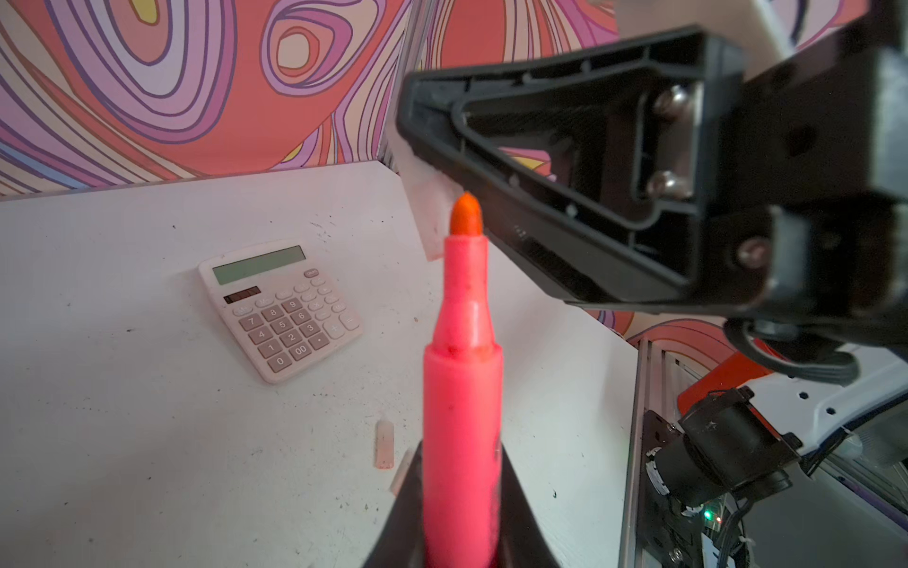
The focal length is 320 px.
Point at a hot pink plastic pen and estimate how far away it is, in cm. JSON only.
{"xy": [474, 545], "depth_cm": 5.7}
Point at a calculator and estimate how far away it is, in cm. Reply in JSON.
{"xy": [285, 310], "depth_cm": 34.6}
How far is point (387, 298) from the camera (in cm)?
45.0
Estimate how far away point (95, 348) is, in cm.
27.2
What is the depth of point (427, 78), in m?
0.079
